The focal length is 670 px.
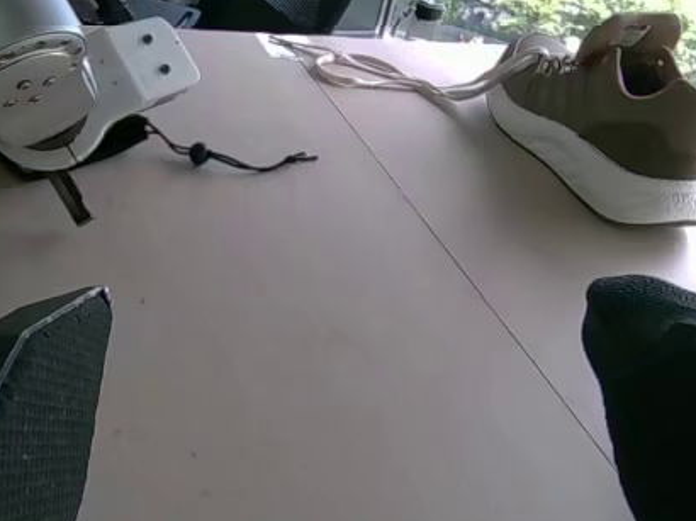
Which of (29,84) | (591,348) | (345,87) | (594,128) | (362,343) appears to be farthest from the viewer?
(345,87)

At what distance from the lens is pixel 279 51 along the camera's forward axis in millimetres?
685

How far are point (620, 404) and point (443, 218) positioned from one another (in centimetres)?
37.7

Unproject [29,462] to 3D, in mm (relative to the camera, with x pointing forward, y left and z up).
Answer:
(67, 33, -21)

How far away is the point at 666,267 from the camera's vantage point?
0.475 meters

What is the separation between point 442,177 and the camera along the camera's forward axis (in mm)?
514

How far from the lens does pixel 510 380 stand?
0.348 meters

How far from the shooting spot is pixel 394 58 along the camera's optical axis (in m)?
0.711

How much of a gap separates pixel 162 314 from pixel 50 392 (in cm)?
26.0

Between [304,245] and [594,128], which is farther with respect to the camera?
[594,128]

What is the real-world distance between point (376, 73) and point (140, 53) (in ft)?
1.142

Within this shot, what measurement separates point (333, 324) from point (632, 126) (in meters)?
0.281

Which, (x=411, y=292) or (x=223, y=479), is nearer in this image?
(x=223, y=479)

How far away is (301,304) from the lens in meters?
0.360

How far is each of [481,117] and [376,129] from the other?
117 mm

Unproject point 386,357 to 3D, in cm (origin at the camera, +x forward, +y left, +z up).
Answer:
(34.2, -1.9, -4.9)

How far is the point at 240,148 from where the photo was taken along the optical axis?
487mm

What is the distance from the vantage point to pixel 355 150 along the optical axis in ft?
1.720

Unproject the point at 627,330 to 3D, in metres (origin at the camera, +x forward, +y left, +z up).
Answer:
(0.091, -0.036, -0.009)

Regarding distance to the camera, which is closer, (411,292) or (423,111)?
(411,292)

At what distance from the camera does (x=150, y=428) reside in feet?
0.891

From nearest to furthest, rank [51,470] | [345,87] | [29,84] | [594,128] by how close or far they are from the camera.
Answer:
[51,470] → [29,84] → [594,128] → [345,87]

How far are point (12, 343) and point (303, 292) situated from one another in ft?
0.981
